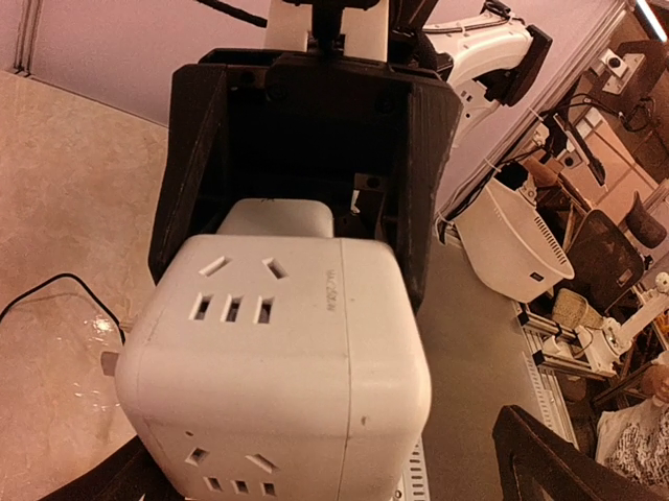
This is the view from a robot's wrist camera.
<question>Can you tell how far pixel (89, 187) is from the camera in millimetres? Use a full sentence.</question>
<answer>From the look of it, pixel (89, 187) is 426 mm from the camera.</answer>
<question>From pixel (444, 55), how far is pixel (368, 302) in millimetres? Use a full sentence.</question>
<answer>The actual distance between pixel (444, 55) and pixel (368, 302) is close to 263 mm.</answer>
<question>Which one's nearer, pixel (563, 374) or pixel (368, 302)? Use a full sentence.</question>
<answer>The nearer to the camera, of pixel (563, 374) and pixel (368, 302), is pixel (368, 302).</answer>
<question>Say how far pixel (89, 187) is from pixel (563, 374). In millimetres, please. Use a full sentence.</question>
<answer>The real-world distance between pixel (89, 187) and pixel (563, 374) is approximately 1037 mm.</answer>
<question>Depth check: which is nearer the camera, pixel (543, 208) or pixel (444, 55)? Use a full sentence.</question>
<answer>Of the two, pixel (543, 208) and pixel (444, 55), the one nearest the camera is pixel (444, 55).</answer>
